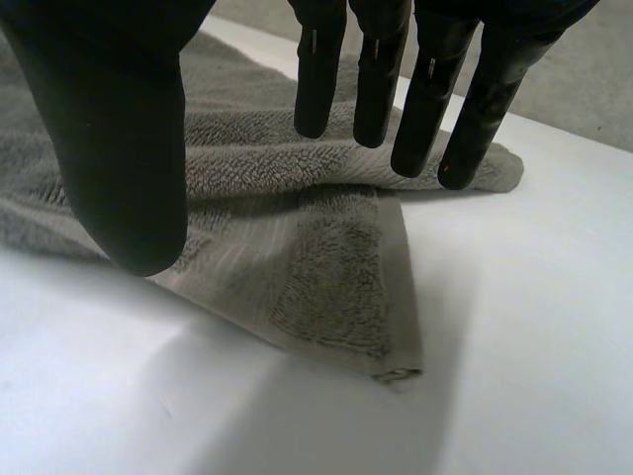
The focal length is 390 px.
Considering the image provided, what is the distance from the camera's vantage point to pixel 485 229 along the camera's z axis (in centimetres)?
38.1

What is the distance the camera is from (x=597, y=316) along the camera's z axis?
1.024ft

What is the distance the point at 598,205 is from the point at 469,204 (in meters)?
0.166

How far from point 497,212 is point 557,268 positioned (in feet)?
0.271

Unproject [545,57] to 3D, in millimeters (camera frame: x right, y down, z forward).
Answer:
(333, -253, 552)

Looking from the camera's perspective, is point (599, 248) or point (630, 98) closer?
point (599, 248)

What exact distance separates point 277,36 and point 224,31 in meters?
0.100

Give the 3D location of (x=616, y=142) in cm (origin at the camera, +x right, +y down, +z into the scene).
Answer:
(43.4, -13.1, 55.2)

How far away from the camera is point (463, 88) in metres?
0.618

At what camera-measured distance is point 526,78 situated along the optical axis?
573mm

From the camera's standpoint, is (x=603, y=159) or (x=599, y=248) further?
(x=603, y=159)

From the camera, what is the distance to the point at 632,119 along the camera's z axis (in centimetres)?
53.4

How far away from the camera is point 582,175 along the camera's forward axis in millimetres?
485

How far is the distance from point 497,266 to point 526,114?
366 mm

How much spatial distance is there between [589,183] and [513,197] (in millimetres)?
127

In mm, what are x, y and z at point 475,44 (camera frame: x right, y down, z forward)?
(247, -290, 588)

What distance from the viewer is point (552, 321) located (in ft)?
0.992

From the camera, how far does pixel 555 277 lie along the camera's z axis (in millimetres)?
341

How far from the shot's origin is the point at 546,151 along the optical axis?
0.520 metres

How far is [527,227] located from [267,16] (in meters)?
0.616
